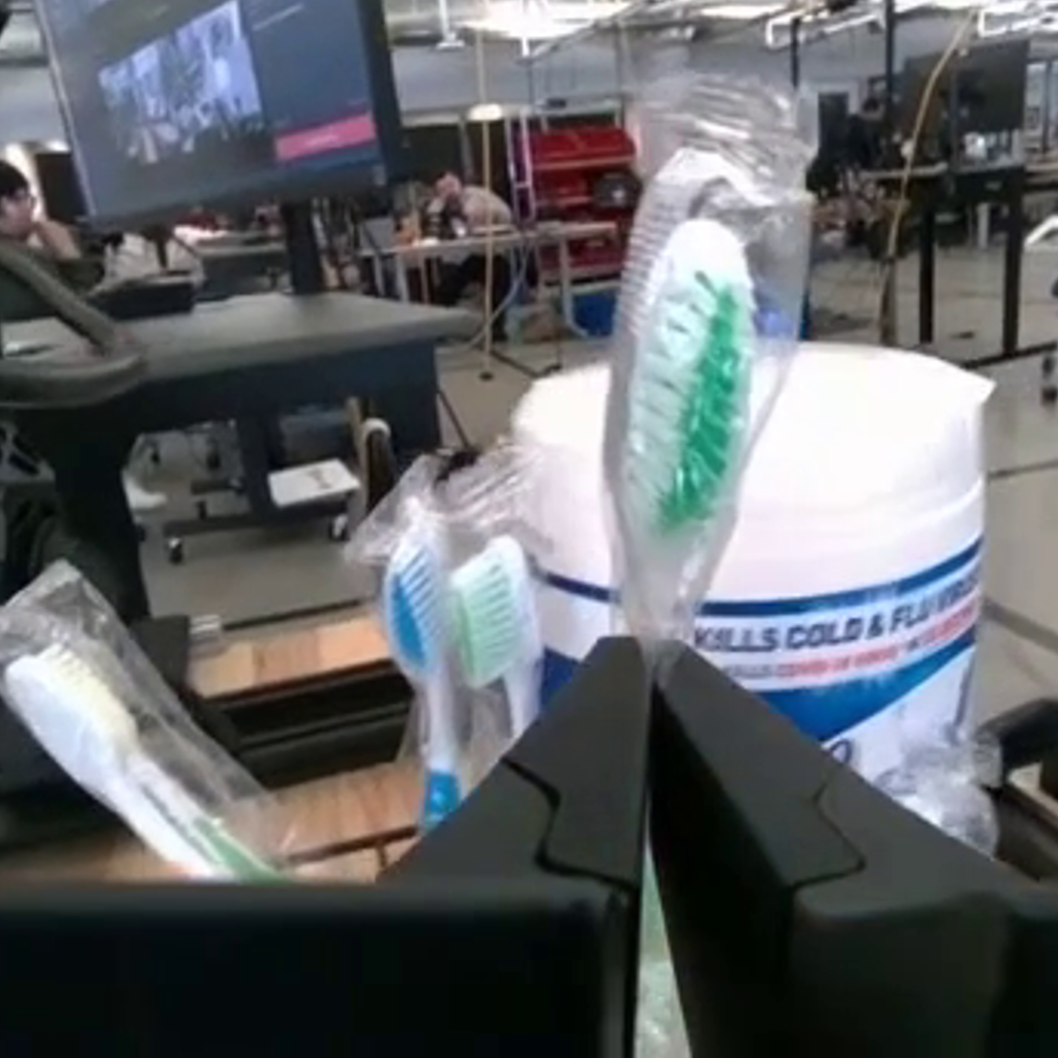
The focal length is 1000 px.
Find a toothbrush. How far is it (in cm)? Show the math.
Position in the image: (496, 622)
Edge pixels: (460, 645), (539, 633)
Span in the image = √((539 − 460)² + (645 − 633)²) = 80 px
Real span ≈ 1.7 cm
Distance = focal length × real span ÷ span in the image = 1000 × 1.7 ÷ 80 = 21.2 cm
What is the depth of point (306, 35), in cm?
75.1
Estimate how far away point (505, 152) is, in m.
5.386
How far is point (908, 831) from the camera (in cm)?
6.4
